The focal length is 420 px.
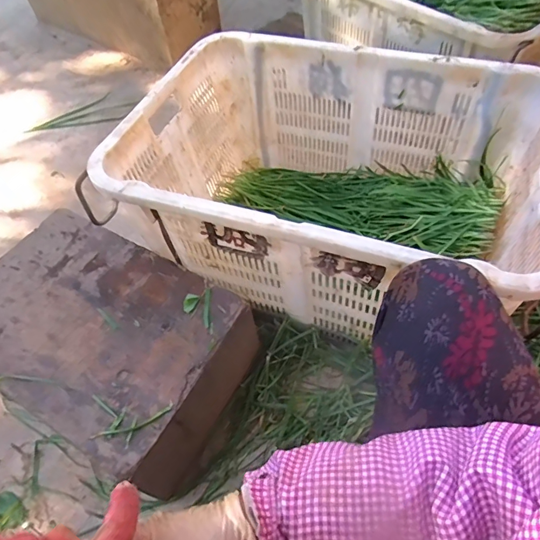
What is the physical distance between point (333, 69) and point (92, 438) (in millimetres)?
726

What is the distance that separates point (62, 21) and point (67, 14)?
0.06 m

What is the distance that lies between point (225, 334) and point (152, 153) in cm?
35.0

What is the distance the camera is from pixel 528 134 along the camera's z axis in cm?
72.7

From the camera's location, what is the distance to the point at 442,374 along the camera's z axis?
39.2cm

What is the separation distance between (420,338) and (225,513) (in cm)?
22.9

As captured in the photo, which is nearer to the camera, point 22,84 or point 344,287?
point 344,287

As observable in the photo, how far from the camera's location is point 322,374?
2.533 feet

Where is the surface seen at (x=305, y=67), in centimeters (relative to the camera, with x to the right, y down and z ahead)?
(6.9, -39.1, 80.6)

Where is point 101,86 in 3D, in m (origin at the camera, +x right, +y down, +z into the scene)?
(-0.519, -0.568, 1.322)

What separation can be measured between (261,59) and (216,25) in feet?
2.15

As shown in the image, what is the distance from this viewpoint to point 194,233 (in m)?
0.65

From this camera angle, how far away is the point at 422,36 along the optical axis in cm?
84.9

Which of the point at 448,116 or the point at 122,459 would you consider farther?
the point at 448,116

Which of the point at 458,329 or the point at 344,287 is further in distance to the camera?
the point at 344,287

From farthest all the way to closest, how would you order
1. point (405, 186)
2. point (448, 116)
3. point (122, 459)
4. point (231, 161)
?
1. point (231, 161)
2. point (405, 186)
3. point (448, 116)
4. point (122, 459)

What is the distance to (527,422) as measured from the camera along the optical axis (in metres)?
0.37

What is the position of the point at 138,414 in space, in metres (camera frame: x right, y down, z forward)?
(-0.174, 0.192, 0.572)

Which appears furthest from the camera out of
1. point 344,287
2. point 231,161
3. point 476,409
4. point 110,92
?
point 110,92

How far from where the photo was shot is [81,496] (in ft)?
2.33

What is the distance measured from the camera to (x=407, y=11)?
2.775 ft

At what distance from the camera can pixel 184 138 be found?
0.82 m

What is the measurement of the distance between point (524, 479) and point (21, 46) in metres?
1.78
